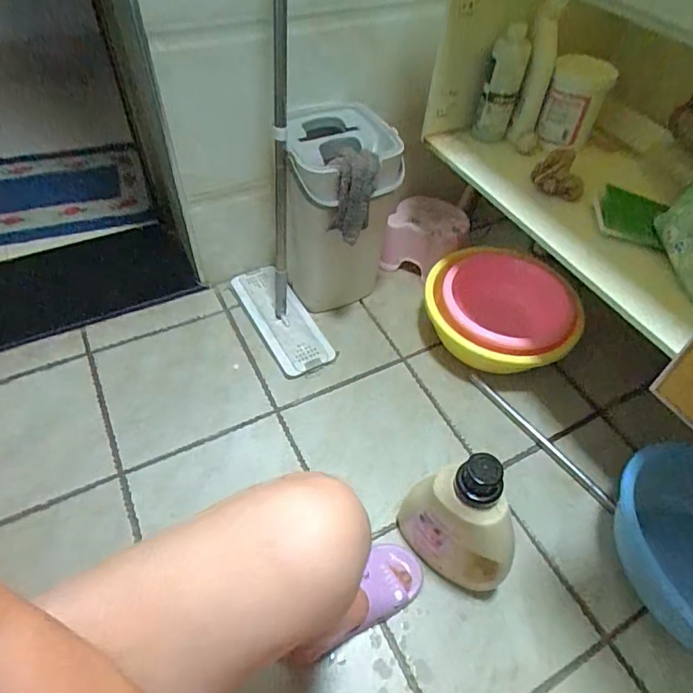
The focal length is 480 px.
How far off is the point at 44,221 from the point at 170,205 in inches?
12.54

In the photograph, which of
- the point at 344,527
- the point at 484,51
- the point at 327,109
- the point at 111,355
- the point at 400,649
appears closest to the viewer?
the point at 344,527

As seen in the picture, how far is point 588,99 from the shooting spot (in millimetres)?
824

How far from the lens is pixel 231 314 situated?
1.111 m

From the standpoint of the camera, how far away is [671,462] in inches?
29.90

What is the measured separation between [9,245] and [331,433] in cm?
97.6

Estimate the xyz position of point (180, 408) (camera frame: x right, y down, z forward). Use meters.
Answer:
(-0.330, 0.124, 0.947)

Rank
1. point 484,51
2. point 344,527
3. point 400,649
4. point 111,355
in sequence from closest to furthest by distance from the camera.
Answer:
point 344,527, point 400,649, point 484,51, point 111,355

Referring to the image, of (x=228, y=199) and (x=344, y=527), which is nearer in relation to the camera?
(x=344, y=527)

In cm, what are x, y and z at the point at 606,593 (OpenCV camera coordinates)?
(42.9, 40.7, 78.7)

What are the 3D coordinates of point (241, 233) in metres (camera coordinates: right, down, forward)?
(-0.244, -0.262, 1.112)

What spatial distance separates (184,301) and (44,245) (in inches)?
17.42

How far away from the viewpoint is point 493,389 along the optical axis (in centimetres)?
102.7

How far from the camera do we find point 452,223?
1173mm

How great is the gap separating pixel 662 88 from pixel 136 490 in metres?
1.220

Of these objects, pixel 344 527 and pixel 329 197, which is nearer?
pixel 344 527

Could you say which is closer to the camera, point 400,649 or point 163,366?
point 400,649

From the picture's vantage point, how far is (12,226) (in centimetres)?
121.6

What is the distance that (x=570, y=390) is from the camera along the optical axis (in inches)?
39.32

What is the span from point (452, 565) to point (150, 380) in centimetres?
67.8

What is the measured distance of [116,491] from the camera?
0.838 metres

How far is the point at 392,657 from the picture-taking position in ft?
2.358

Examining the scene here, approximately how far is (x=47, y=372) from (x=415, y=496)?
2.618ft
